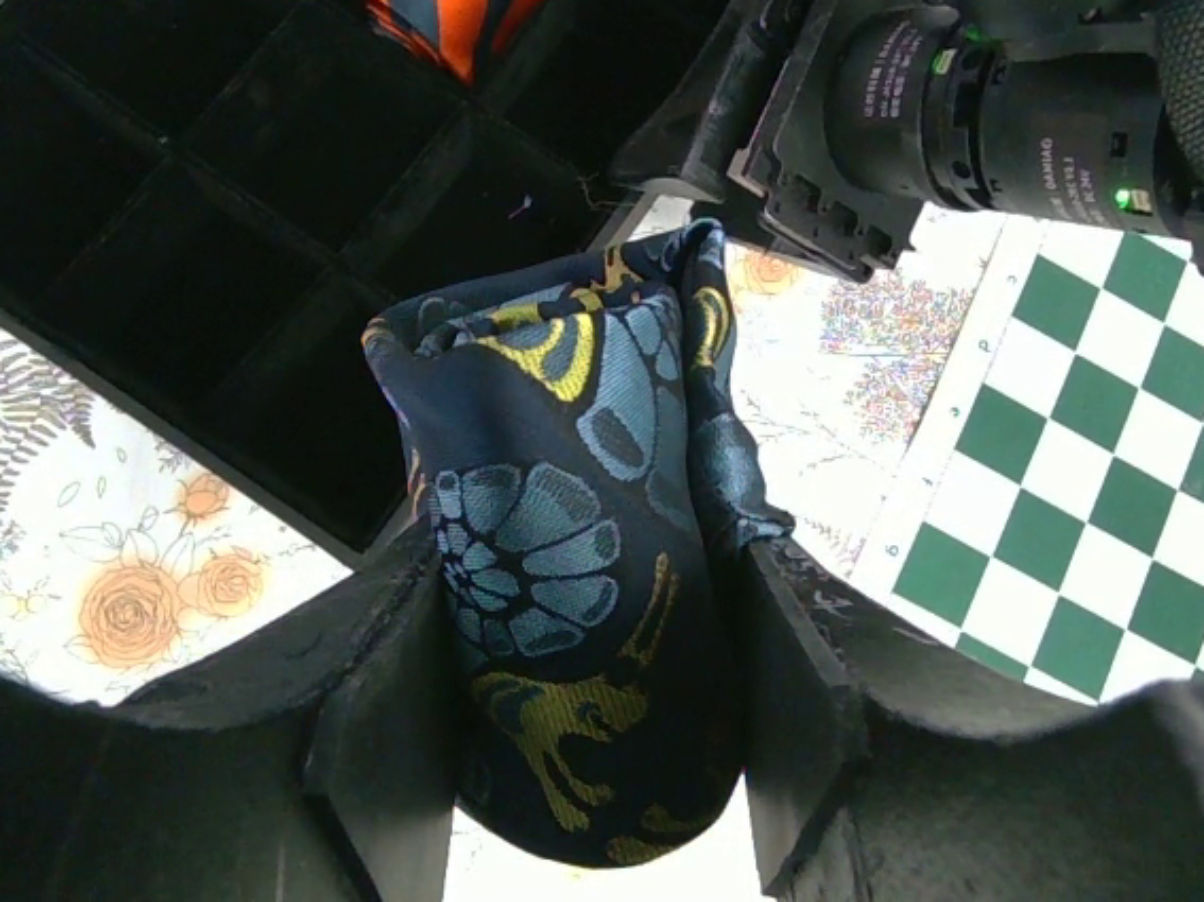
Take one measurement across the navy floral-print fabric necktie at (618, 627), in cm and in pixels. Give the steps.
Physical size ≈ 7.9 cm
Edge pixels: (542, 266), (666, 849)
Apparent size = sqrt((666 - 542)^2 + (849 - 266)^2) = 596 px
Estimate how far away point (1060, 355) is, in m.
0.445
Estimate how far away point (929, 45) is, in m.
0.251
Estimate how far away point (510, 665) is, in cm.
11.5
